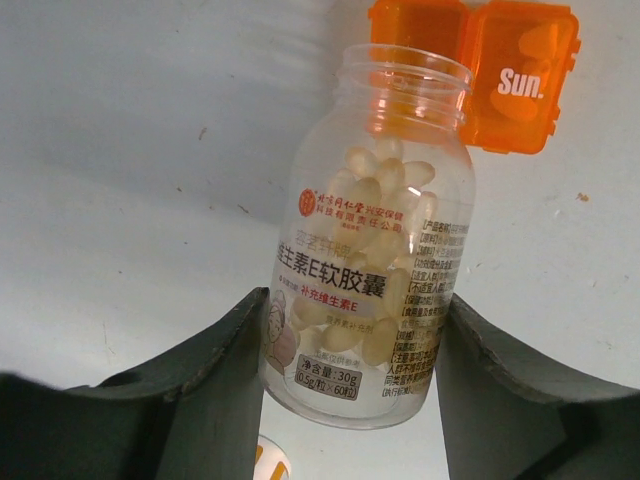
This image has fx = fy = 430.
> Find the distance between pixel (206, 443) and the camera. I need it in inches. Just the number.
3
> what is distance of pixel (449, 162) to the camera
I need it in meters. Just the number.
0.10
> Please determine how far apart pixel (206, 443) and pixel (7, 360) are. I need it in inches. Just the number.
15
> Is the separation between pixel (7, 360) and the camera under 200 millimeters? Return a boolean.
false
